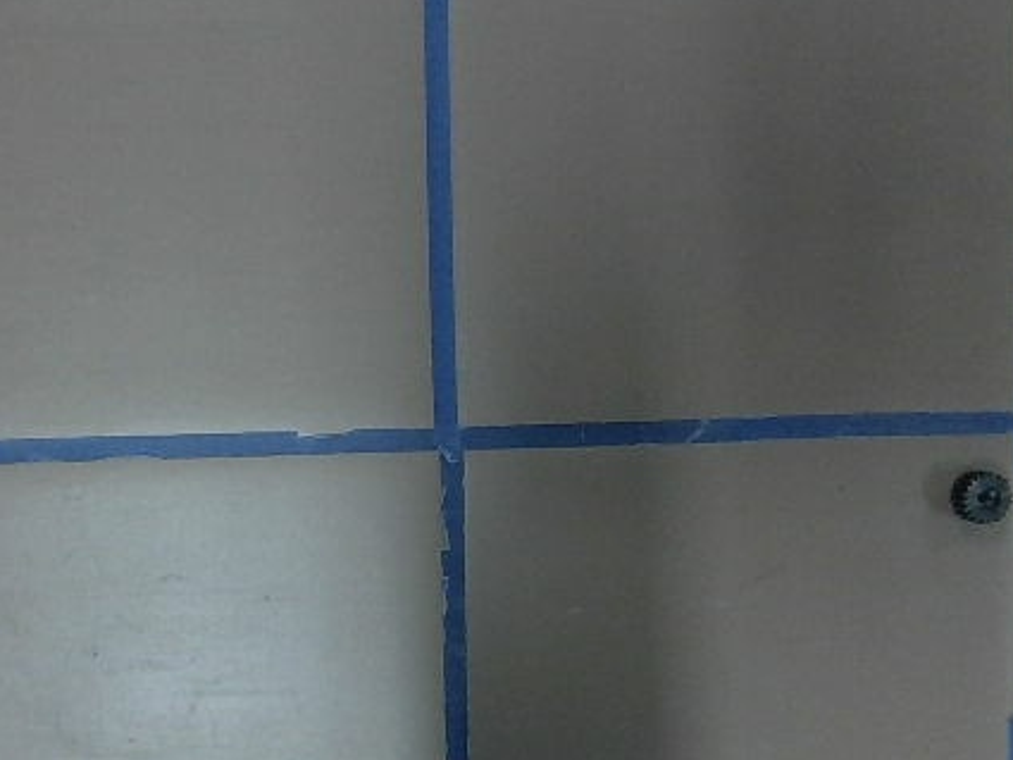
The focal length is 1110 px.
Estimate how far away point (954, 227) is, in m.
0.455
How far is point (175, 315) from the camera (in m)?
0.456
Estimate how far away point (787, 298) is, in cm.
45.7
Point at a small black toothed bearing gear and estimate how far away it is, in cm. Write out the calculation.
Location: (980, 494)
Endpoints: (952, 496), (1011, 496)
Apparent size = 1011 - 952 = 59 px
True size ≈ 2.4 cm
Distance from the camera = focal length · true size / apparent size = 1110 · 2.4 / 59 = 45.2 cm
